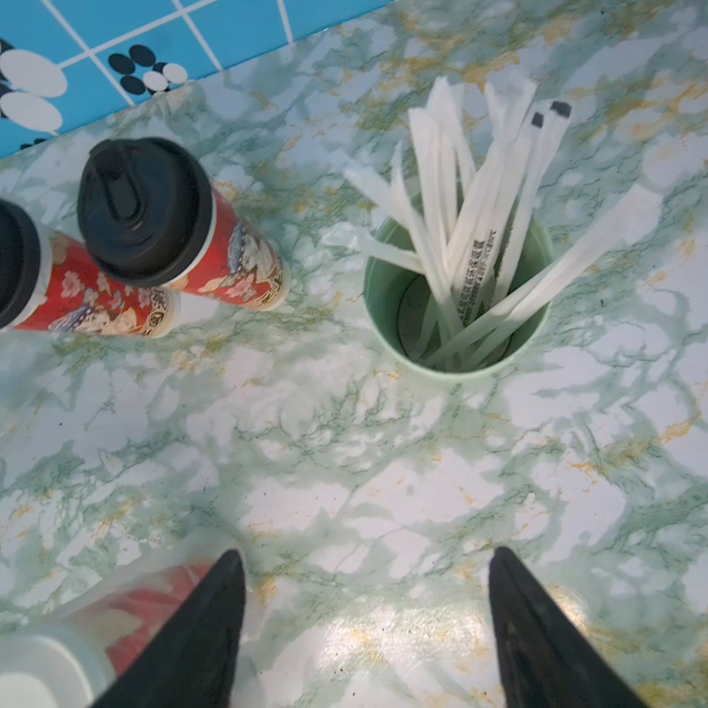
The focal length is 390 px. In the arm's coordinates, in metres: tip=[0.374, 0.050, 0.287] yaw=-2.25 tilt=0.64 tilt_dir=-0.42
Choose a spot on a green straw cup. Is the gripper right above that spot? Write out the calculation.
Green straw cup: at (377, 278)
Spot straight below the gripper: (412, 455)
Offset right in the picture: about -0.013 m
Offset up in the picture: about 0.114 m
Picture right, in the arm's axes = (cos(yaw), sin(yaw)) = (cos(-2.25), sin(-2.25)) = (-0.628, -0.778)
Picture up, in the arm's axes = (-sin(yaw), cos(yaw)) = (0.778, -0.628)
Move = offset right * picture right + offset up * picture up = -0.013 * (-0.628, -0.778) + 0.114 * (0.778, -0.628) = (0.097, -0.061) m
Goal = tip + move = (0.374, 0.050) + (0.097, -0.061) = (0.471, -0.011) m
Length of the move = sqrt(0.097^2 + (-0.061)^2) = 0.115 m
Lined up (within 0.02 m)? 0.115 >= 0.02, so no
